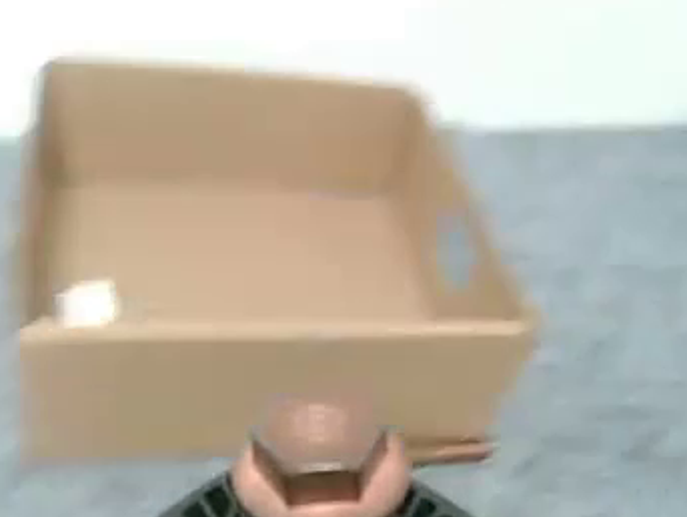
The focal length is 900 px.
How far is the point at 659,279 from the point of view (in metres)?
0.516

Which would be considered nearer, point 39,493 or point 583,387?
point 39,493

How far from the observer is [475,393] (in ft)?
1.173

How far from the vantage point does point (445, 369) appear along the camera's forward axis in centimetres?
34.3

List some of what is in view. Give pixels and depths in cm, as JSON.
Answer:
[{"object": "bolt", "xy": [315, 459], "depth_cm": 10.4}]

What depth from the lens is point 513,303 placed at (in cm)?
37.2

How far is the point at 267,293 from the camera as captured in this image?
43.5cm

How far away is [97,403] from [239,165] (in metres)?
0.199

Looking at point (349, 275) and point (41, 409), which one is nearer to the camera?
point (41, 409)

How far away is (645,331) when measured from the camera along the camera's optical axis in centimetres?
47.6

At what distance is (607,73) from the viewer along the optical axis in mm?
627

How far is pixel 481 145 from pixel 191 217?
21.7cm

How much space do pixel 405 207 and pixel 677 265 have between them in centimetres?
17.3

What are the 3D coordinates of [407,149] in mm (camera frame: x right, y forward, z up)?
(35, 493, 59)

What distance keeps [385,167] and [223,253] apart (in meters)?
0.110

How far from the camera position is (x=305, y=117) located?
475 millimetres

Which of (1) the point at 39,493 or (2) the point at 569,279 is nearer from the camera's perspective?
(1) the point at 39,493

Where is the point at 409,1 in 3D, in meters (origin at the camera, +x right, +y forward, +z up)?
(0.039, 0.541, 0.150)
